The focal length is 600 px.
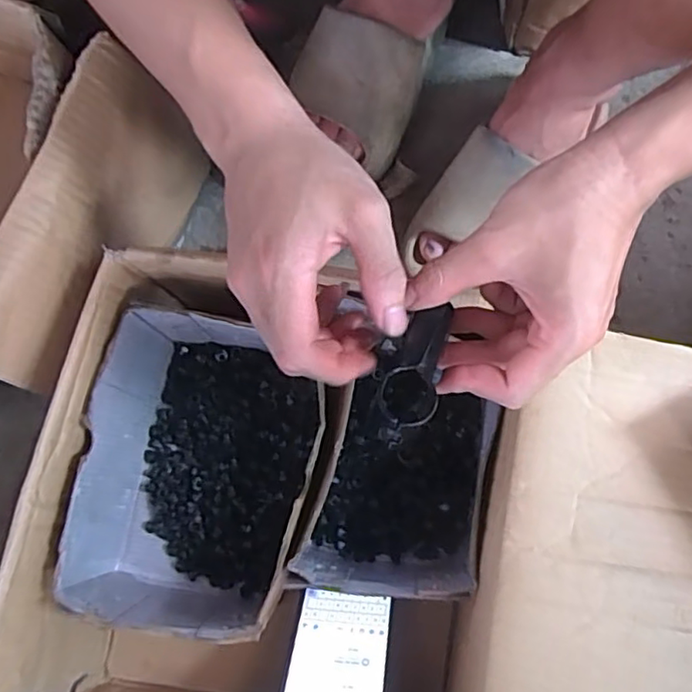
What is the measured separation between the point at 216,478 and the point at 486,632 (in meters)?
0.246

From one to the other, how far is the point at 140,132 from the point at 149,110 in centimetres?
2.0

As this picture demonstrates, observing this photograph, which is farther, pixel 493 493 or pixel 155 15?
pixel 493 493

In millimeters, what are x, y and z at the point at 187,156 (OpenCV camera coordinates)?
(-136, -164, 555)

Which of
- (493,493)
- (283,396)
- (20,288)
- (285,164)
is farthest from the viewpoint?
(283,396)

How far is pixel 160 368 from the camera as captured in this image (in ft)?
1.690

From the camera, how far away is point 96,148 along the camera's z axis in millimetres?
476

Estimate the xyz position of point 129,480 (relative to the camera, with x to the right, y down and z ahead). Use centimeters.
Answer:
(-17.0, 10.8, 49.4)

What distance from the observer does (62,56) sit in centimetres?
48.5

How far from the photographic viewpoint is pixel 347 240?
12.03 inches

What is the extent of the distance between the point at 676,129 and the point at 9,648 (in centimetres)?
47.6

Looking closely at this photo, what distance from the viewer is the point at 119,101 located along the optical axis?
1.590ft

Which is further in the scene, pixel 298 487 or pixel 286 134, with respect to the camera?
pixel 298 487

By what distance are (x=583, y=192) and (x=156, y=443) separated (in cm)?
38.6

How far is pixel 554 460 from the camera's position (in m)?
0.367

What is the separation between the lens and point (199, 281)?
48.0 centimetres

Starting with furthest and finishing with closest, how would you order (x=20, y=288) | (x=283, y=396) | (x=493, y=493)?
(x=283, y=396), (x=20, y=288), (x=493, y=493)

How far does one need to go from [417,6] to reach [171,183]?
0.253 meters

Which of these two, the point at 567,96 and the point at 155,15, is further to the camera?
the point at 567,96

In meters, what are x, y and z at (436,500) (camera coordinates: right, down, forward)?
(0.073, 0.124, 0.474)

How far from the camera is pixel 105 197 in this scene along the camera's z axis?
0.490m

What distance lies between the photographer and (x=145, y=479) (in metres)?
0.505

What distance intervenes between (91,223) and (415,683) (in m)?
0.432
